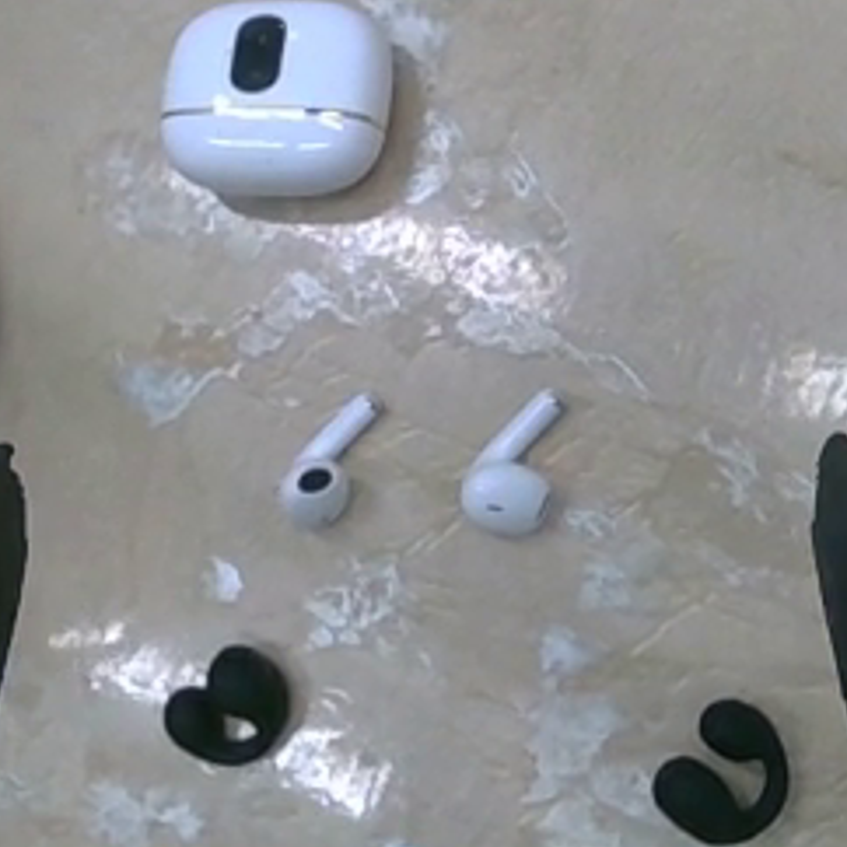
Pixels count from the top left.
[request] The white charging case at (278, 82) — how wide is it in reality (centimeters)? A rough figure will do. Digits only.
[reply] 5
